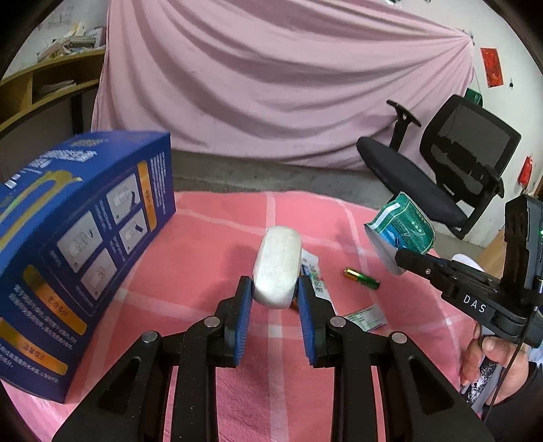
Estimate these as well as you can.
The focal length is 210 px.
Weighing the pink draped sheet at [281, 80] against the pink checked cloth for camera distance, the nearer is the pink checked cloth.
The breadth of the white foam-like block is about 2.7 cm.
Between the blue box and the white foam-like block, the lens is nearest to the blue box.
